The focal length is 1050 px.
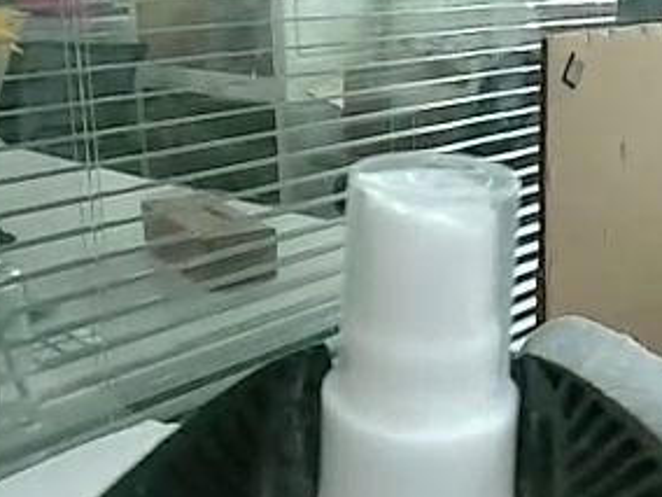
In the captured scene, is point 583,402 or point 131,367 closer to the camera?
point 583,402

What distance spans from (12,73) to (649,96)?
0.679m

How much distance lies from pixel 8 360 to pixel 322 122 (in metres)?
0.301

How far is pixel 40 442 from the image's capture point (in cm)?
74.7

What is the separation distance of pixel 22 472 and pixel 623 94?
68.2 centimetres

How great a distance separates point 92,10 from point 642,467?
0.658m

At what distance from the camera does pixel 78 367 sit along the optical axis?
2.498 ft

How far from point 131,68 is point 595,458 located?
0.667 m

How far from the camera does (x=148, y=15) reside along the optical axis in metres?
0.741

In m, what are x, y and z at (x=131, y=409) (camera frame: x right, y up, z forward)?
(-0.142, -0.116, 0.794)

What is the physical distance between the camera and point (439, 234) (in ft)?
0.392

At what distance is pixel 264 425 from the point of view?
123 millimetres

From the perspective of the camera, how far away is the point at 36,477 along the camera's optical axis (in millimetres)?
722

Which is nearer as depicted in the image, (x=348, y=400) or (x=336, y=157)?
(x=348, y=400)

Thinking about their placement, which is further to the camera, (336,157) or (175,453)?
(336,157)

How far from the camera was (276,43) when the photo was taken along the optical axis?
817 mm

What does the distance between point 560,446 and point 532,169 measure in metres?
0.962

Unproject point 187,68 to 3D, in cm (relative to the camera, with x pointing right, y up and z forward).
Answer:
(-10.2, 12.9, 77.0)

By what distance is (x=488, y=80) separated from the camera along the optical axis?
99.3 cm

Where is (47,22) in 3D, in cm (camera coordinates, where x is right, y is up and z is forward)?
(-17.8, 14.4, 69.6)

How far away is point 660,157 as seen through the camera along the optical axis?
3.723 ft
